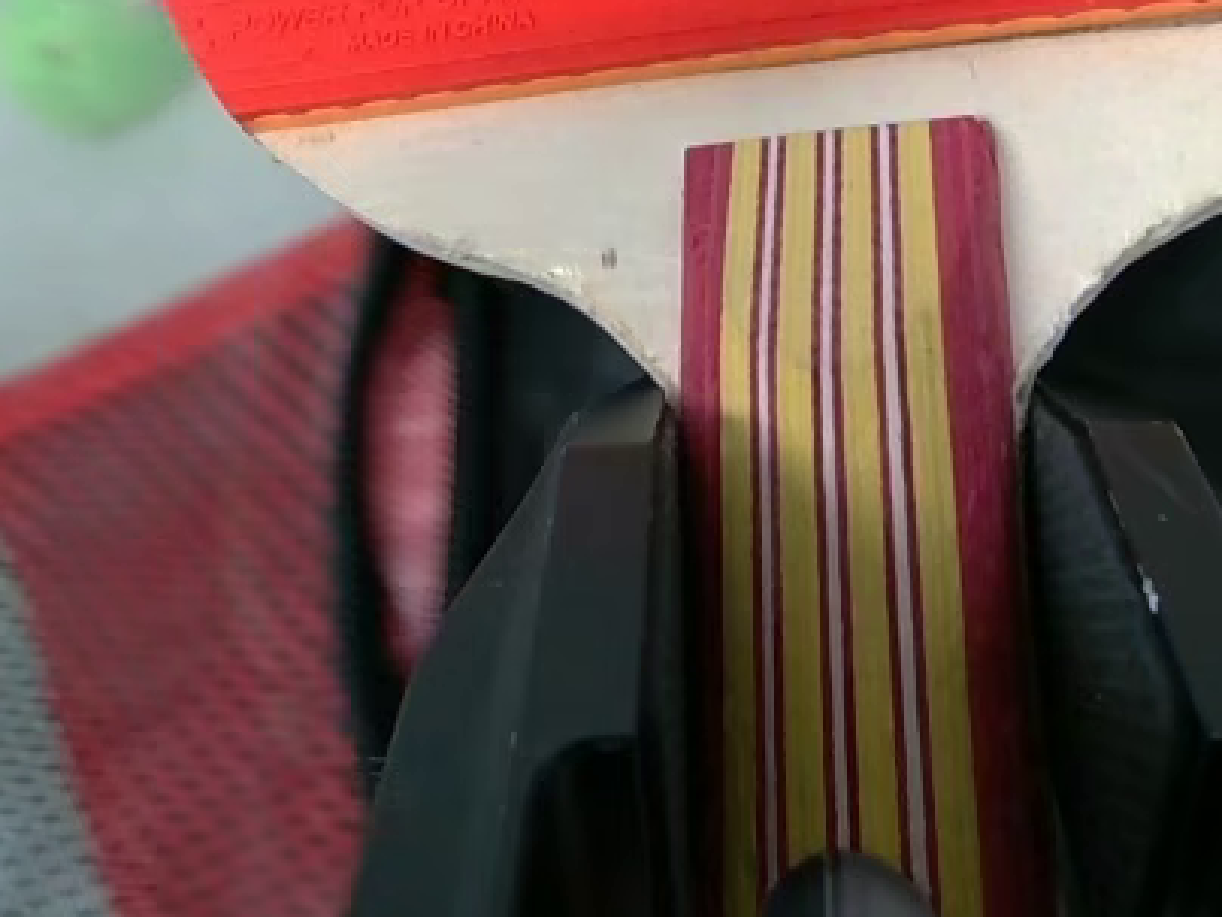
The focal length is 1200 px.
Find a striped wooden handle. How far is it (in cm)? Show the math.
Location: (845, 452)
Endpoints: (830, 135), (875, 854)
Apparent size = sqrt((875 - 830)^2 + (854 - 135)^2) = 720 px
Actual size ≈ 5.3 cm
Distance from the camera = focal length * actual size / apparent size = 1200 * 5.3 / 720 = 8.8 cm
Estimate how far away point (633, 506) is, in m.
0.071
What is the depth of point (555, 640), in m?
0.065
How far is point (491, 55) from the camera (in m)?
0.111
